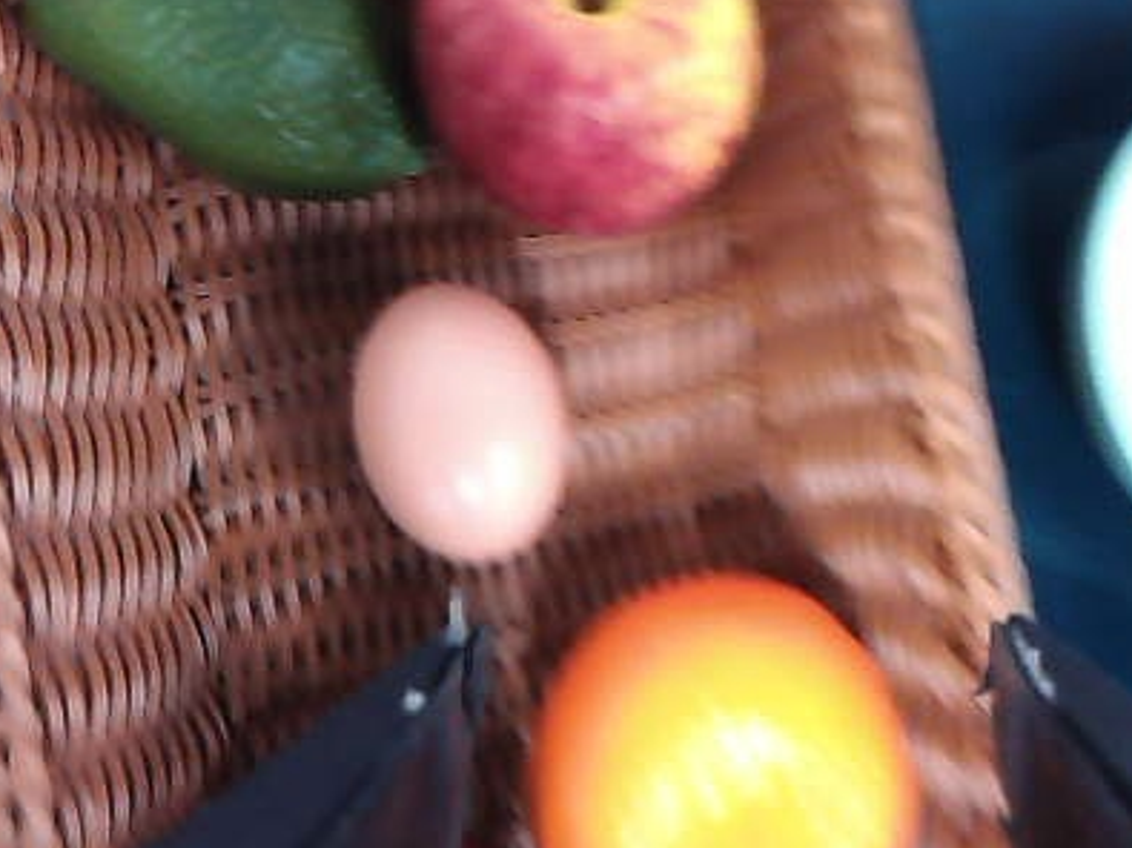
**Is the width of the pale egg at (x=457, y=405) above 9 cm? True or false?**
false

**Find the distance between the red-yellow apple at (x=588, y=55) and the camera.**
I'd estimate 24.8 cm.

